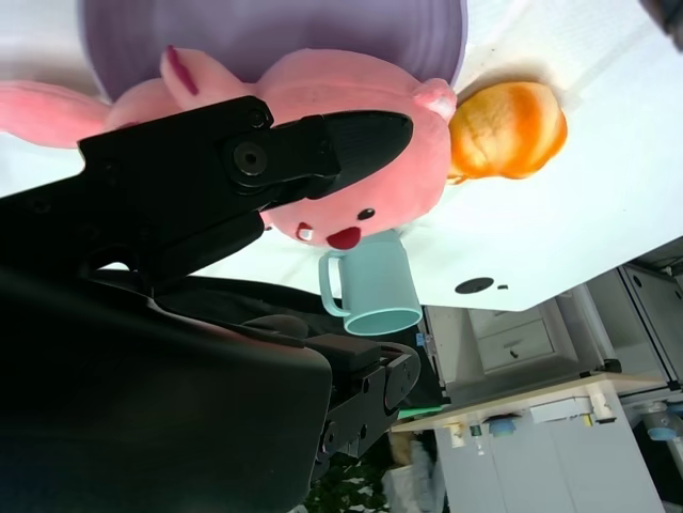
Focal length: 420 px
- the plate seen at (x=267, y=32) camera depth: 22.6 cm
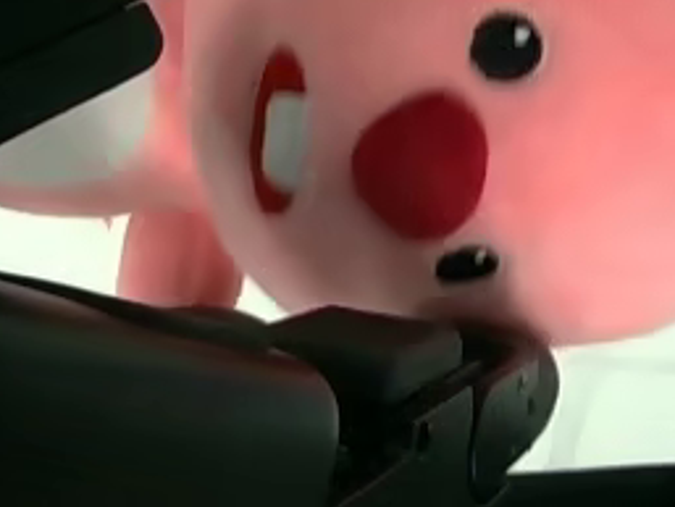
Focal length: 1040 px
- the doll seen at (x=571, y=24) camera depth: 14.3 cm
